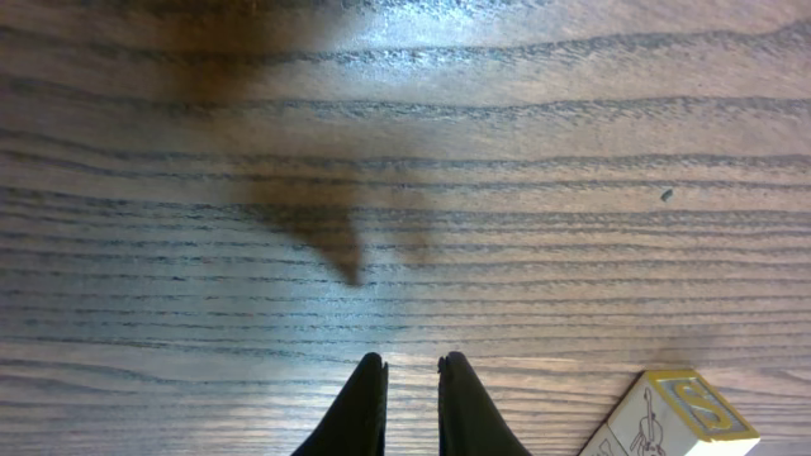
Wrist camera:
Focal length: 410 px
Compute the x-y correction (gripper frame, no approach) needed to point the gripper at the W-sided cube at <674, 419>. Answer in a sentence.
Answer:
You'd move 10 centimeters to the right and 5 centimeters down.
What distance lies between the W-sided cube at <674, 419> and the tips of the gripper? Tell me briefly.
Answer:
Roughly 11 centimeters.
